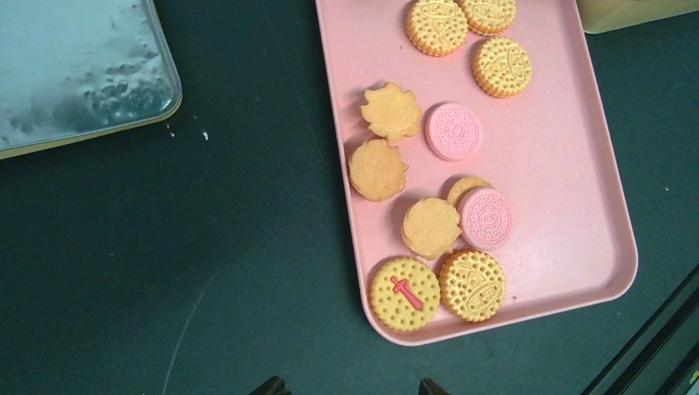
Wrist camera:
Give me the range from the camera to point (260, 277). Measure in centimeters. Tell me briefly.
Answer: Looks like 23.0 centimeters.
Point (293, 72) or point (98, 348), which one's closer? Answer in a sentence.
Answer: That would be point (98, 348).
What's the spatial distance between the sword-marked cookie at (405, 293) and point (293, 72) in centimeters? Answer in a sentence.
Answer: They're about 17.2 centimeters apart.
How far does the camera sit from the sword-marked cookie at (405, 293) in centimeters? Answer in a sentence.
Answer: It's 23.7 centimeters away.
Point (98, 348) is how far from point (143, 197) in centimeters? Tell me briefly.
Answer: Straight line: 9.2 centimeters.
